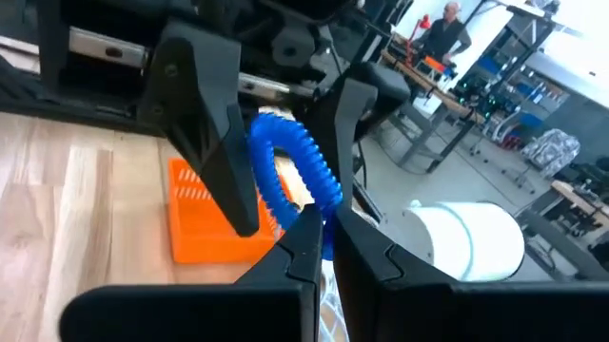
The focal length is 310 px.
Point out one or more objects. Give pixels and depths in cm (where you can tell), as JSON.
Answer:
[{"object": "red-orange basket", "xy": [206, 226], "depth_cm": 37.0}, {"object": "blue coiled ring", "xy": [284, 171]}]

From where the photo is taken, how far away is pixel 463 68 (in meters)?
3.627

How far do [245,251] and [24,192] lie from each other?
0.716 ft

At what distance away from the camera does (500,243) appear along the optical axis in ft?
1.160

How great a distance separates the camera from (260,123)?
11.6 centimetres

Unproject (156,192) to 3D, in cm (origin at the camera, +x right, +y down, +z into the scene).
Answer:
(-17.7, 2.7, 37.2)

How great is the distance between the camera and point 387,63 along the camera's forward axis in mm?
3554

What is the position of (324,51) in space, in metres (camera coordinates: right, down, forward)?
(0.011, -0.065, 0.170)

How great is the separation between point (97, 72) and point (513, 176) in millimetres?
5473

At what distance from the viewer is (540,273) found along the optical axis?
2.772 meters

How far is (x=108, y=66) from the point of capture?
136 mm

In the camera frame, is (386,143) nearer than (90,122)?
No

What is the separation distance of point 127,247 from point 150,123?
21.1cm

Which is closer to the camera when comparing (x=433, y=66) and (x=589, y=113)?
(x=433, y=66)

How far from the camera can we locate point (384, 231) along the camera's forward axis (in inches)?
14.76

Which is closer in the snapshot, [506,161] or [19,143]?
[19,143]

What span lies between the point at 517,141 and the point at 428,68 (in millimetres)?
2489

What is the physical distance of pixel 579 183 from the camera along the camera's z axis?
264.6cm
